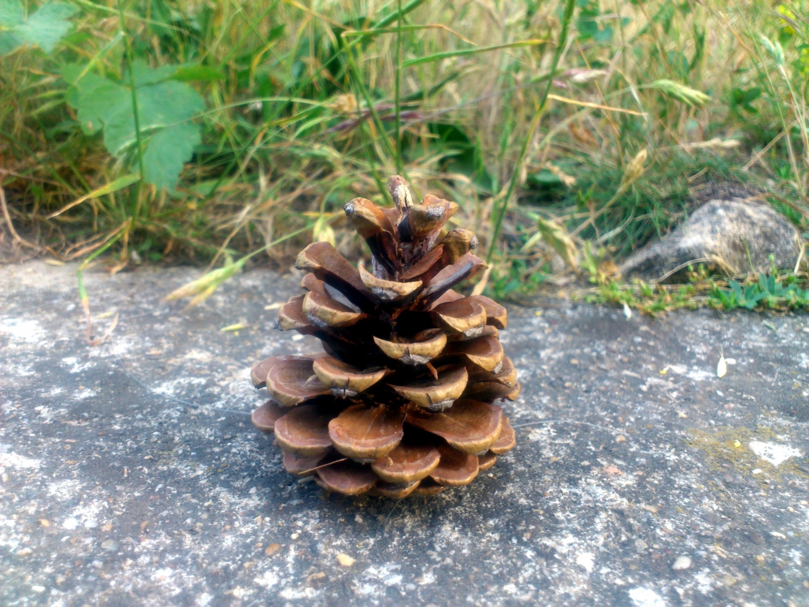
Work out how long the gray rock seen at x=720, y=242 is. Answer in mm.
around 83mm
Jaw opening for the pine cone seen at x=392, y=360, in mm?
around 78mm
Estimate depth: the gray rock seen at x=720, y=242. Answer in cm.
around 36.3cm
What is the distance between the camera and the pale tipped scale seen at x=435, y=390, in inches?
around 8.8in
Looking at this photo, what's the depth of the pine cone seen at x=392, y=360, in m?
around 0.238m
